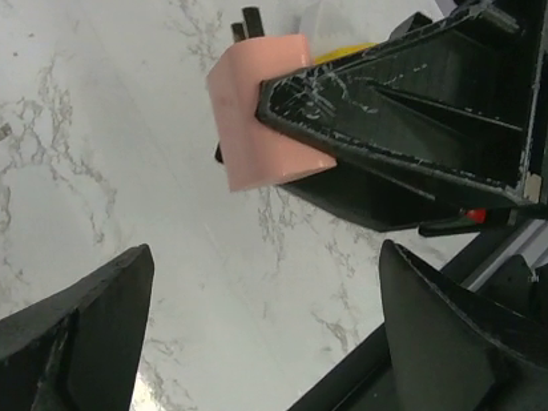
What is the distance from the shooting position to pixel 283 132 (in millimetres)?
150

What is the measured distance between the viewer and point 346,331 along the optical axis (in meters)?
0.495

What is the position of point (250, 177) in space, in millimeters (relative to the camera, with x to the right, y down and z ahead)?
(-7, -9, 159)

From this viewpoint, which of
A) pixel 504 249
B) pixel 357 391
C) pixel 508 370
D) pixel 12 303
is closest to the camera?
pixel 508 370

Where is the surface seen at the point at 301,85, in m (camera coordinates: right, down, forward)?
(0.008, -0.034, 0.148)

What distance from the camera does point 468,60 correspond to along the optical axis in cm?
17.1

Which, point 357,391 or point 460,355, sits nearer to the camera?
point 460,355

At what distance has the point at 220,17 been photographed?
522 mm

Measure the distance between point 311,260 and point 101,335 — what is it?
39.8 centimetres

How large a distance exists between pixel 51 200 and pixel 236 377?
200mm

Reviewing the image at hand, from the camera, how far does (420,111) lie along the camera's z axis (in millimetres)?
162

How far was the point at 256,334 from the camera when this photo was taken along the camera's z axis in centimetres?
44.3

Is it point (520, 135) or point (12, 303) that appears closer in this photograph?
point (520, 135)

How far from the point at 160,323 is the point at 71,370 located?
321mm

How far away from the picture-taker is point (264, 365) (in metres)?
0.439

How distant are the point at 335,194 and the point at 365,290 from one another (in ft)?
1.112

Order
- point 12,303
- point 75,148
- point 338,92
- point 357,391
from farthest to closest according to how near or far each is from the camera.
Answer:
1. point 357,391
2. point 75,148
3. point 12,303
4. point 338,92

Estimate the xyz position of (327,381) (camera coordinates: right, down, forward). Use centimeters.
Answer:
(4.8, 15.7, 47.1)

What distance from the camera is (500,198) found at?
0.153 meters

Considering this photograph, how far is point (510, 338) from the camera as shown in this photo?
3.23 inches

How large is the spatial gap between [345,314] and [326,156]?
1.203 feet

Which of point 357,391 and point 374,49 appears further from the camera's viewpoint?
point 357,391

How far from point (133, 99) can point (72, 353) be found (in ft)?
1.250
